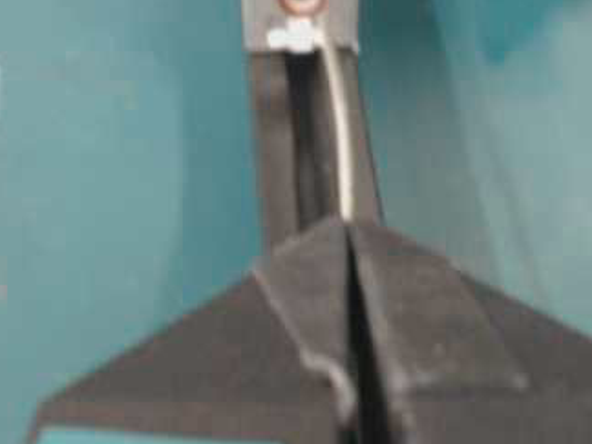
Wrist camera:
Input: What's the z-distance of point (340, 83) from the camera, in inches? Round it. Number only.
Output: 8
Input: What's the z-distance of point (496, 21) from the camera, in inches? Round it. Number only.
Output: 11
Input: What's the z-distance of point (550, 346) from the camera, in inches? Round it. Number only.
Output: 4
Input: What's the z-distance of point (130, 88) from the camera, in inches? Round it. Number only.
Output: 10
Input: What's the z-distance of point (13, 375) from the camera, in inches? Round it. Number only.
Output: 8
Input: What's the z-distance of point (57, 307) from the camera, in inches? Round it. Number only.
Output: 9
